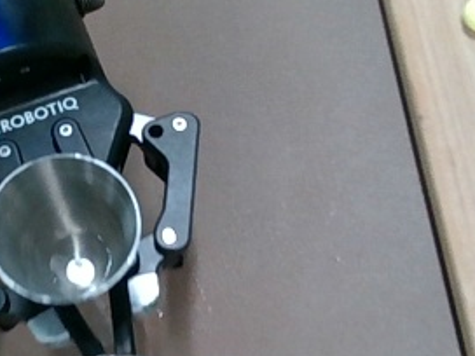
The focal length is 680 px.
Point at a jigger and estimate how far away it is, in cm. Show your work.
Position in the image: (63, 212)
Edge pixels: (62, 154), (62, 304)
Span in the image = 304 - 154 = 150 px
Real span ≈ 4.8 cm
Distance = focal length * real span / span in the image = 680 * 4.8 / 150 = 21.8 cm
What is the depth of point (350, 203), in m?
0.335
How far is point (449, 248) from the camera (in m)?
0.304
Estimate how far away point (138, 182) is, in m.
0.364
